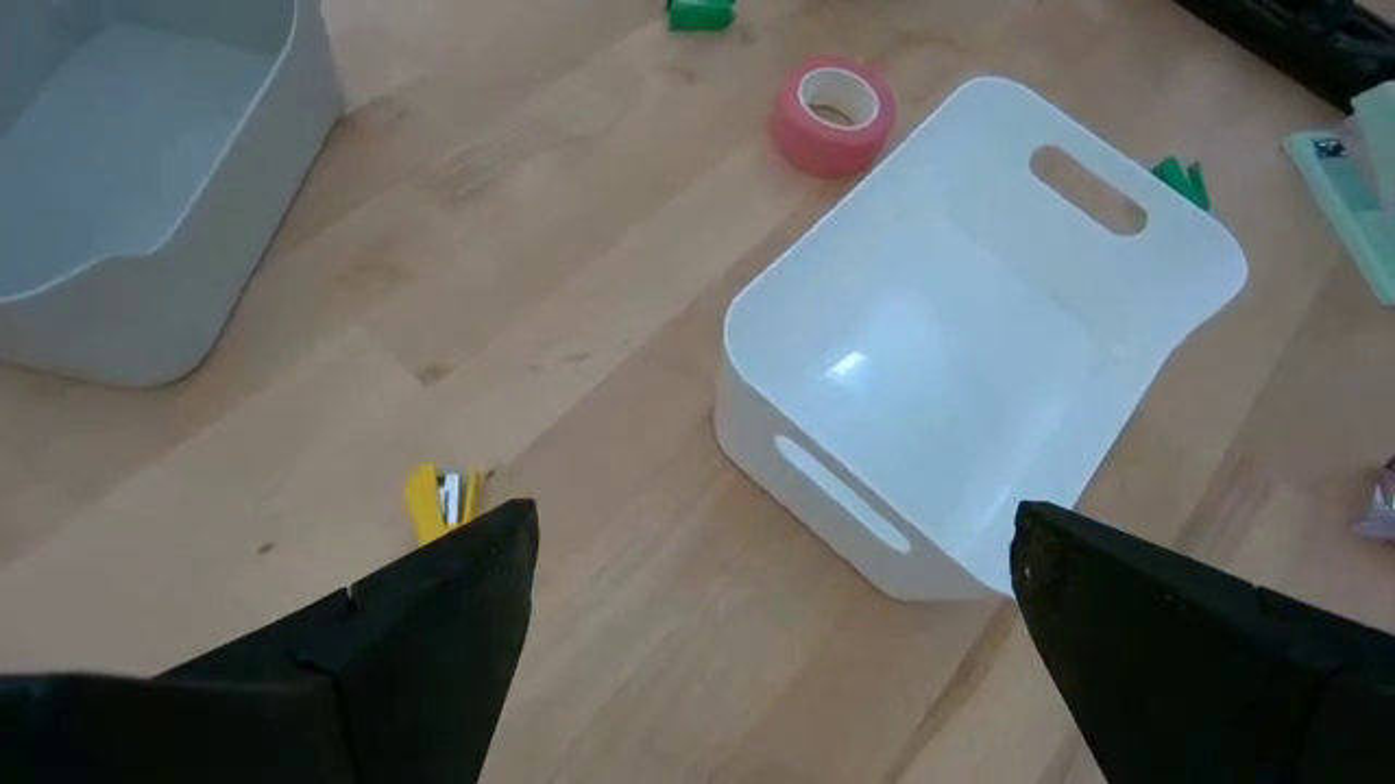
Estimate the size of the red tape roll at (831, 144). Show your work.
True size ≈ 6.5 cm
Edges: (814, 175), (852, 61)
Apparent size = sqrt((852 - 814)^2 + (175 - 61)^2) = 120 px
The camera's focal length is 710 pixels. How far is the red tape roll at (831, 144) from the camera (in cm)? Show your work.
Distance = focal length * true size / apparent size = 710 * 6.5 / 120 = 38.5 cm
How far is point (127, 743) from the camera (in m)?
0.040
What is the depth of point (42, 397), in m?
0.270
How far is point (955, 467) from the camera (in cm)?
31.4
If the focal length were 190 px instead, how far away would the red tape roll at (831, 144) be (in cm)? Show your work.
Distance = focal length * true size / apparent size = 190 * 6.5 / 120 = 10.3 cm
